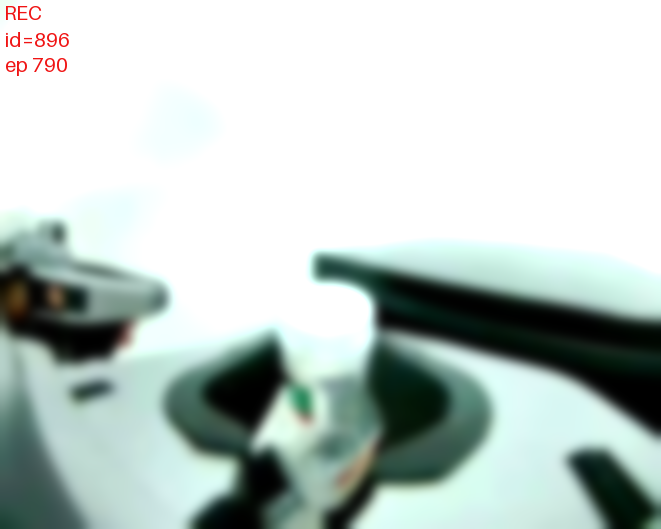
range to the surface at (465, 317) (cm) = 12.4
